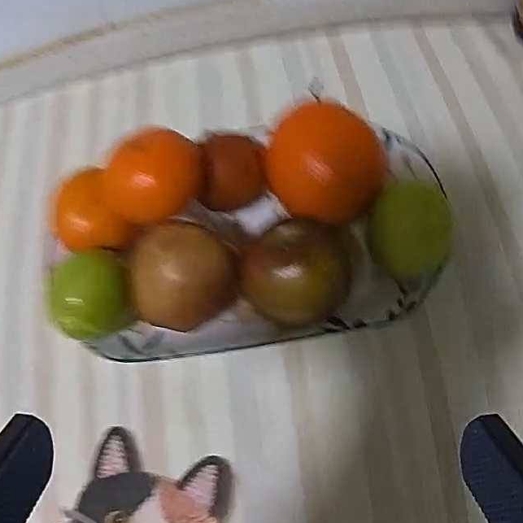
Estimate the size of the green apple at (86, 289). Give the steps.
Physical span ~ 5.2 cm
Edge pixels: (81, 252), (94, 339)
Span in pixels = sqrt((94 - 81)**2 + (339 - 252)**2) = 88 px
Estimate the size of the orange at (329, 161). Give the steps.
Physical span ~ 7.2 cm
Edge pixels: (267, 149), (385, 173)
Span in pixels = sqrt((385 - 267)**2 + (173 - 149)**2) = 120 px
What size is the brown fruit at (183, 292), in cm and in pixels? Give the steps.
Physical span ~ 6.1 cm
Edge pixels: (183, 222), (183, 331)
Span in pixels = 331 - 222 = 109 px
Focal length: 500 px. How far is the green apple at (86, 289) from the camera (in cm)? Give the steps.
Distance = focal length * physical span / span in pixels = 500 * 5.2 / 88 = 29.5 cm
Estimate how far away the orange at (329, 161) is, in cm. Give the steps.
Distance = focal length * physical span / span in pixels = 500 * 7.2 / 120 = 30.0 cm
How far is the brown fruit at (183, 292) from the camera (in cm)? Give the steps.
Distance = focal length * physical span / span in pixels = 500 * 6.1 / 109 = 28.0 cm
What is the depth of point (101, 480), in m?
0.29
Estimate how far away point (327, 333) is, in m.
0.31
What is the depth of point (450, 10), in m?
0.41
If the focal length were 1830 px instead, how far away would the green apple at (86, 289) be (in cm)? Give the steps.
Distance = focal length * physical span / span in pixels = 1830 * 5.2 / 88 = 108.1 cm
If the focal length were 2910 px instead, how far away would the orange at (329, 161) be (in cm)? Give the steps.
Distance = focal length * physical span / span in pixels = 2910 * 7.2 / 120 = 174.6 cm
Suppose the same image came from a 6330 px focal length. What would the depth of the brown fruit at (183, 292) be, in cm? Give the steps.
Distance = focal length * physical span / span in pixels = 6330 * 6.1 / 109 = 354.2 cm
